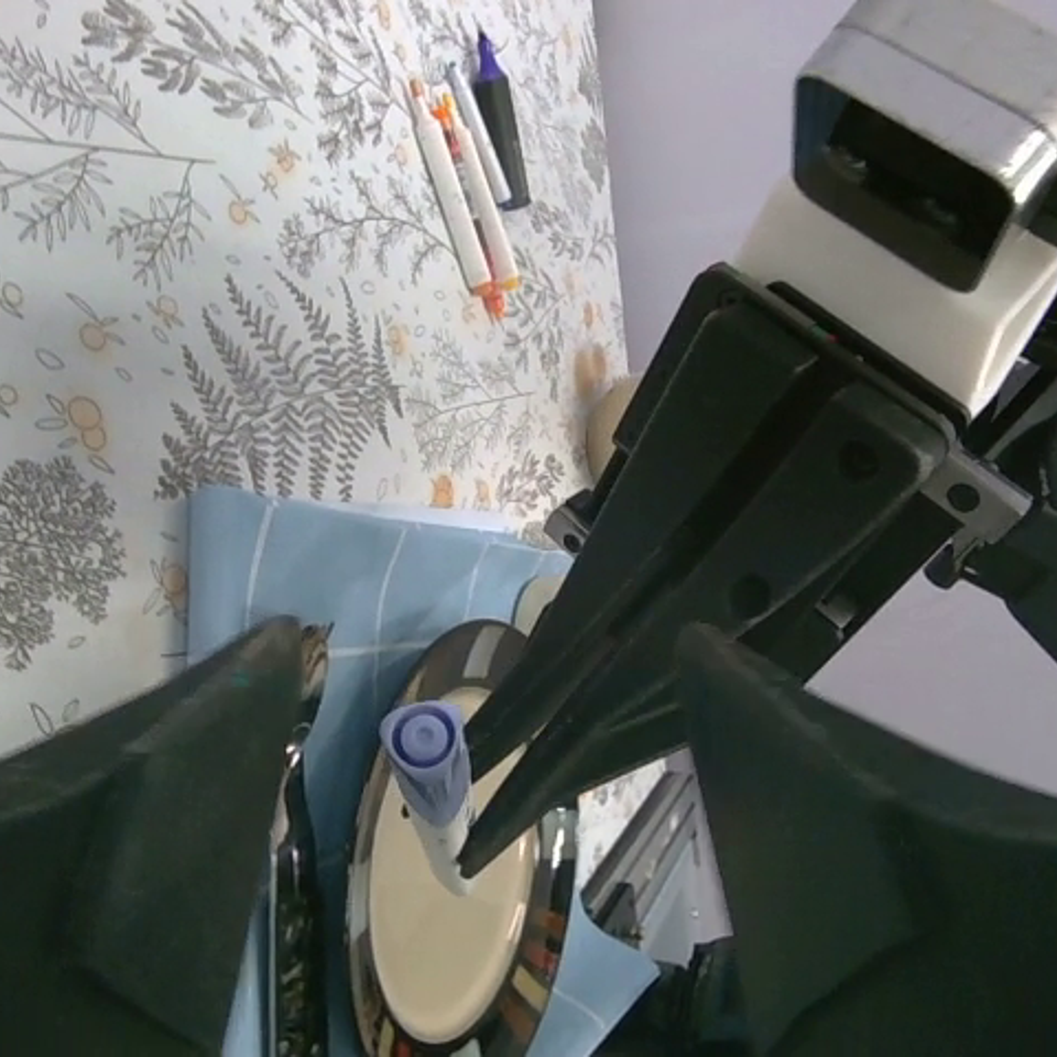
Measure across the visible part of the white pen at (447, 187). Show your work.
Real size ≈ 11.3 cm
Edges: (412, 80), (483, 295)
Size in pixels = √((483 − 412)² + (295 − 80)²) = 226 px
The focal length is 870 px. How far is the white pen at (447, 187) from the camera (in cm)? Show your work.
Depth = focal length × real size ÷ size in pixels = 870 × 11.3 ÷ 226 = 43.5 cm
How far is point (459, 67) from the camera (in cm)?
48.4
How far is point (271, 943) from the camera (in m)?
0.296
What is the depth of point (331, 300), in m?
0.367
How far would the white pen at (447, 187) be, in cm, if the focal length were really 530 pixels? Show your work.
Depth = focal length × real size ÷ size in pixels = 530 × 11.3 ÷ 226 = 26.5 cm
